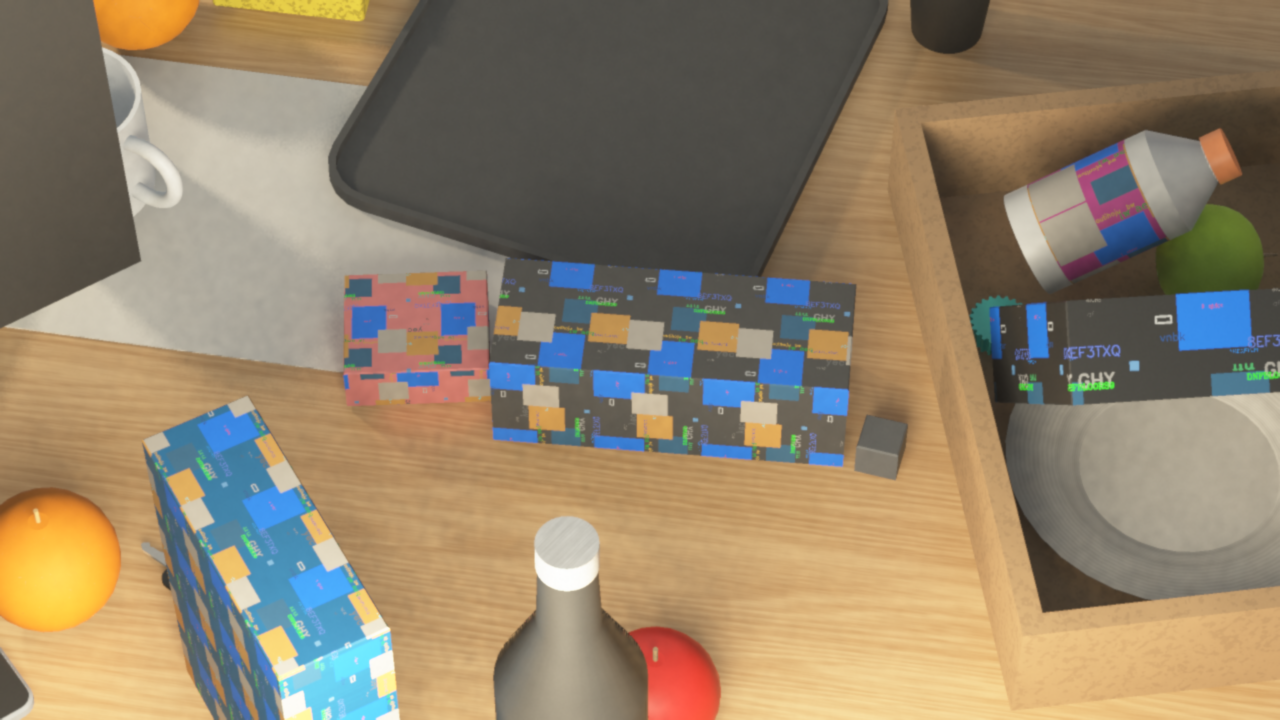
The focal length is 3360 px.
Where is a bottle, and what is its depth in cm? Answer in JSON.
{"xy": [1116, 203], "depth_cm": 193.8}
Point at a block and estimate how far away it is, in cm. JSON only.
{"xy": [881, 447], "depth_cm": 192.8}
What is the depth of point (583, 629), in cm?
158.5
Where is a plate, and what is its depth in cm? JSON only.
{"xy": [1155, 490], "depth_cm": 193.1}
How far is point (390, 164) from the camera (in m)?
2.086
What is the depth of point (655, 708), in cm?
178.3
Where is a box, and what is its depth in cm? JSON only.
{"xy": [416, 338], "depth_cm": 196.5}
